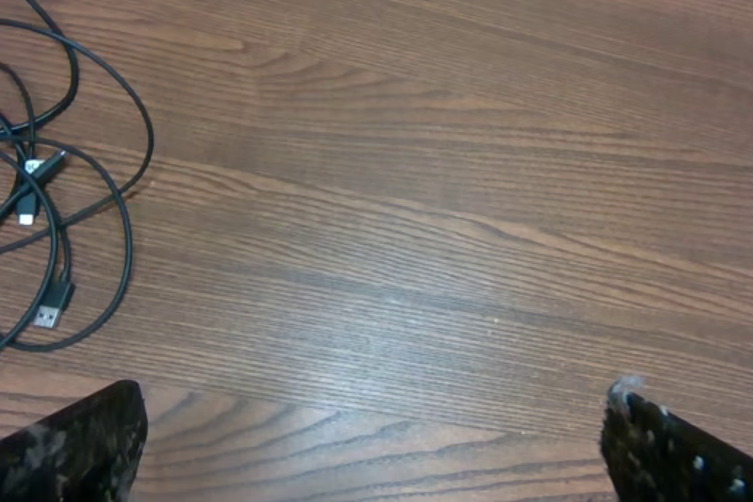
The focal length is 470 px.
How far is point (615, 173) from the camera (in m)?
0.432
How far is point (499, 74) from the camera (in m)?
0.446
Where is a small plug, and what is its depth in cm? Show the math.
Pixel: (58, 293)
Edge pixels: (43, 327), (66, 280)
Apparent span = sqrt((66 - 43)^2 + (327 - 280)^2) = 52 px
Physical span ≈ 3.1 cm
Depth = focal length * physical span / apparent span = 470 * 3.1 / 52 = 28.0 cm
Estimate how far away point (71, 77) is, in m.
0.355
